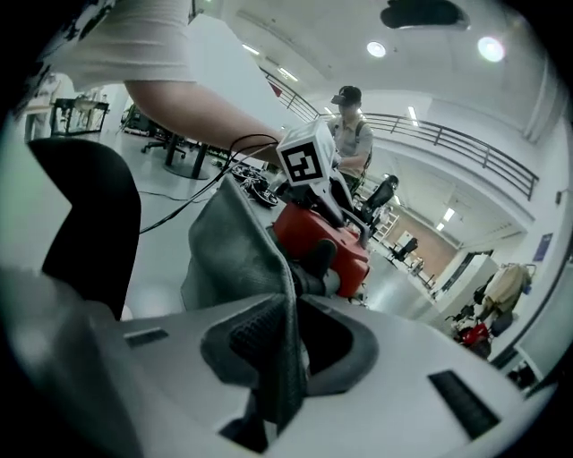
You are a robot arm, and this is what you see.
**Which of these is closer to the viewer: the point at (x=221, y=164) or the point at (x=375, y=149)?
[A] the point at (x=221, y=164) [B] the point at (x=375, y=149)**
A

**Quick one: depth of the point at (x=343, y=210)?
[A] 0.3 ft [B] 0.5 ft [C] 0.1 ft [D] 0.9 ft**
D

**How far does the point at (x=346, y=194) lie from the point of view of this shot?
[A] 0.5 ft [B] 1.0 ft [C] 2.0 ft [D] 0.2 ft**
B

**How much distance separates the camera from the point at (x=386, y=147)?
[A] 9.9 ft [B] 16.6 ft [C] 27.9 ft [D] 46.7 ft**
A

